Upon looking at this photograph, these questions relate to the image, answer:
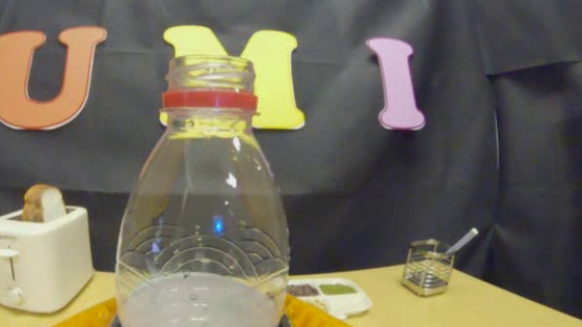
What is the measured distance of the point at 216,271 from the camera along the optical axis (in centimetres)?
9.2

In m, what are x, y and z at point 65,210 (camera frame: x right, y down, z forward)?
(-0.425, 0.105, 0.544)

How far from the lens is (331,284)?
0.613 metres

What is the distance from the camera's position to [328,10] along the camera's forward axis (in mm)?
915

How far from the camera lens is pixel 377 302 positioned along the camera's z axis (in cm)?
54.1

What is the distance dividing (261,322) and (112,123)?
0.730m

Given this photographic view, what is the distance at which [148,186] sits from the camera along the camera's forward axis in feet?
0.317

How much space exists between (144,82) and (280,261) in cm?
74.7

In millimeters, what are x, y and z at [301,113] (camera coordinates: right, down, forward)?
(31, -140, 837)

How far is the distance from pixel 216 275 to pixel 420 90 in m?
1.010

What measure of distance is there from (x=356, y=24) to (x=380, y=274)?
2.522 feet

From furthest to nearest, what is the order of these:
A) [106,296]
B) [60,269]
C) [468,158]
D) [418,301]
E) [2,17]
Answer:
[468,158] → [2,17] → [418,301] → [106,296] → [60,269]

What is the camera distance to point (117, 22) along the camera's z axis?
0.719m

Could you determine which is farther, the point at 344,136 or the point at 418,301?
the point at 344,136

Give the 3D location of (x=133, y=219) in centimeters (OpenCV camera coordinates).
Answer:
(-4.8, 2.0, 9.5)

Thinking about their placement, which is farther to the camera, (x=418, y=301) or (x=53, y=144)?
(x=53, y=144)

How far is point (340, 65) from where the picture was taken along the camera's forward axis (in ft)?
2.924

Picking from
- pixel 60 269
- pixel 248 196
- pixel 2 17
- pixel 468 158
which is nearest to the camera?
pixel 248 196

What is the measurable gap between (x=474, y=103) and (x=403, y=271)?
2.333 feet

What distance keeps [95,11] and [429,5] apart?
1.070m

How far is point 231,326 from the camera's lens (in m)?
0.093

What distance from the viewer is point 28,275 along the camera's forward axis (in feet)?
1.171
